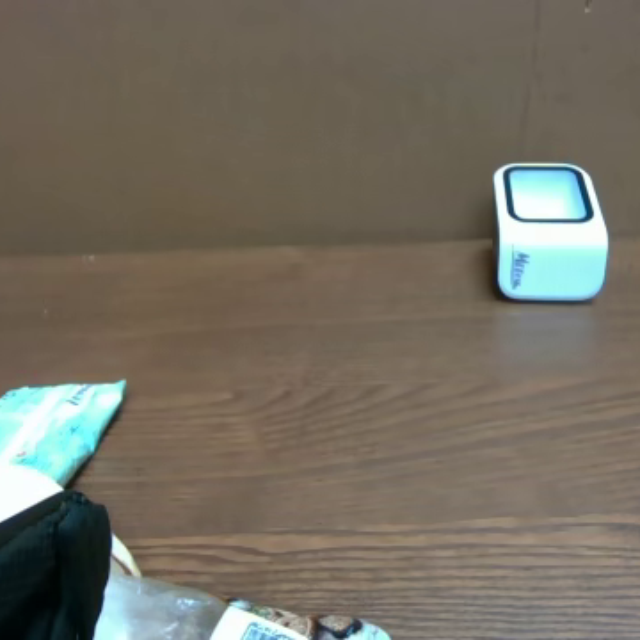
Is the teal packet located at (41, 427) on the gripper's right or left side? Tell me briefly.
To reach the teal packet located at (41, 427), the hand has to go left.
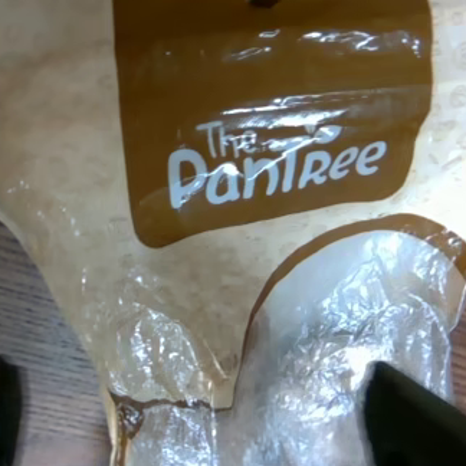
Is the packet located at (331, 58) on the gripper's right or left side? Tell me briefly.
To reach the packet located at (331, 58), the hand has to go right.
